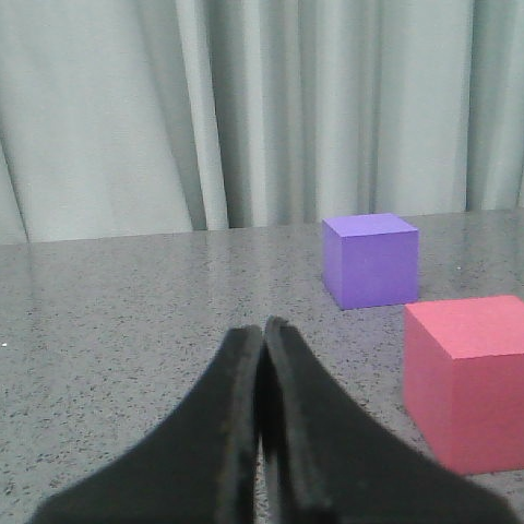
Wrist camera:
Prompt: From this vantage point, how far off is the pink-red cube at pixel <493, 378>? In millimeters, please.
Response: 228 mm.

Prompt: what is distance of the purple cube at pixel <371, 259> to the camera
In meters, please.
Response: 0.408 m.

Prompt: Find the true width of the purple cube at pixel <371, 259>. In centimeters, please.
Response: 7.9 cm.

